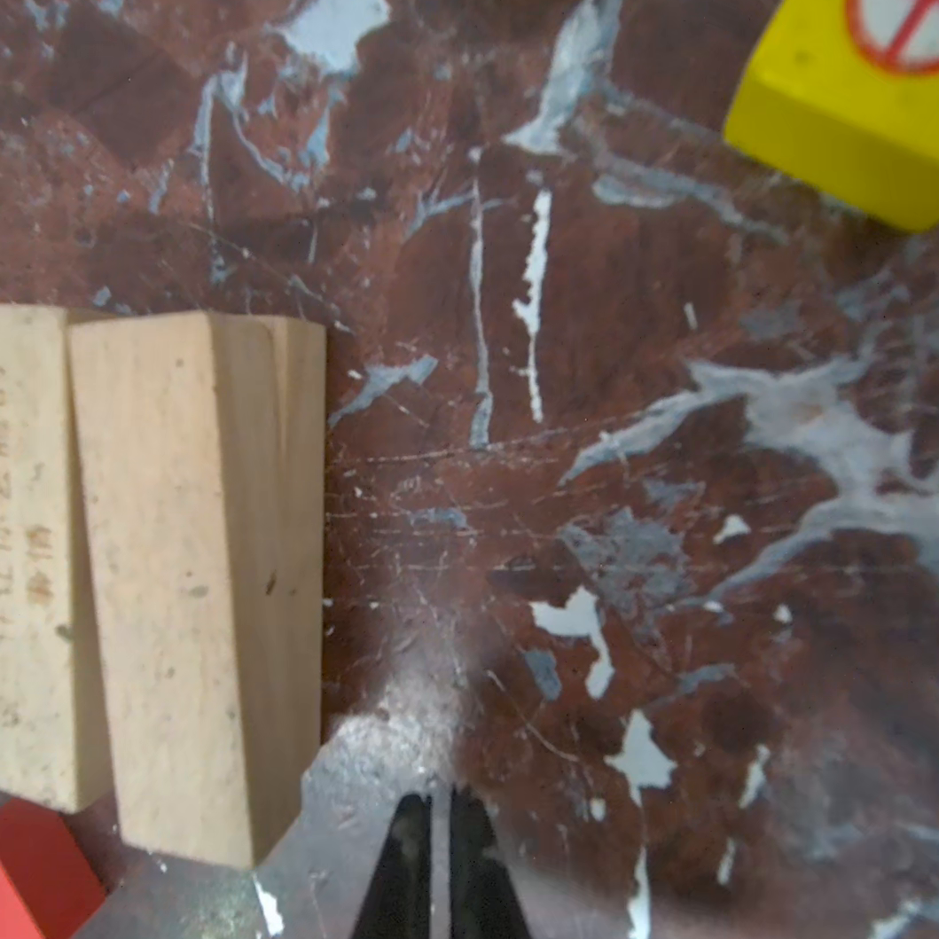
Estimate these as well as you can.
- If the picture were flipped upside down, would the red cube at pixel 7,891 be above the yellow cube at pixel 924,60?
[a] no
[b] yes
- b
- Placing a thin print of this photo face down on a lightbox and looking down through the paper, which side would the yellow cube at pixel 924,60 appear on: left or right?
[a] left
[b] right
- a
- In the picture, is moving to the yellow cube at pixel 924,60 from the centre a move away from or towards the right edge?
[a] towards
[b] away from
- a
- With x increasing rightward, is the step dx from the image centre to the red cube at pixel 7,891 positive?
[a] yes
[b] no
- b
